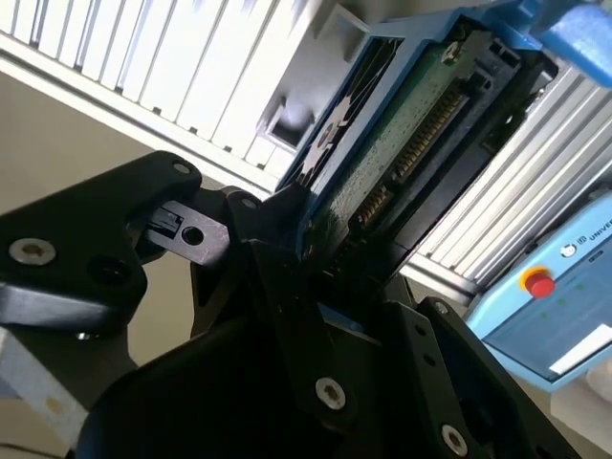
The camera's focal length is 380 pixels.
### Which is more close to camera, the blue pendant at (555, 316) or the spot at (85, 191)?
the spot at (85, 191)

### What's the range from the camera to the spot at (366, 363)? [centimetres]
8.4 centimetres

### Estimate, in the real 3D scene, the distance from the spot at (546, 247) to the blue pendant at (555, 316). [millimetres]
117 millimetres

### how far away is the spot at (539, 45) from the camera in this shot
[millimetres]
81 millimetres

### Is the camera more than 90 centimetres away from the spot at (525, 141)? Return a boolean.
false

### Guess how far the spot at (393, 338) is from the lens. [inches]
3.6 inches

